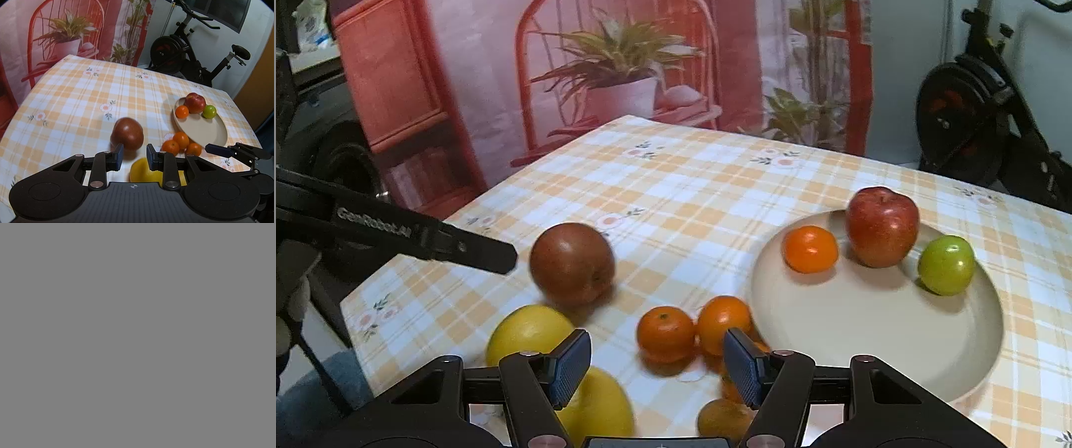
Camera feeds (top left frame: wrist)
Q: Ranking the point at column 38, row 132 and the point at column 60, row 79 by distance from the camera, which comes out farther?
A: The point at column 60, row 79
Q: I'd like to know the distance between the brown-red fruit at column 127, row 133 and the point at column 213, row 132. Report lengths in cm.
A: 28.5 cm
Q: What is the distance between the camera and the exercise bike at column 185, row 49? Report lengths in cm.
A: 112.5 cm
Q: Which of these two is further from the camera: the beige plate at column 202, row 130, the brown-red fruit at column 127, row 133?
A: The beige plate
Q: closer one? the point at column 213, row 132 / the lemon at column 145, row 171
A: The lemon at column 145, row 171
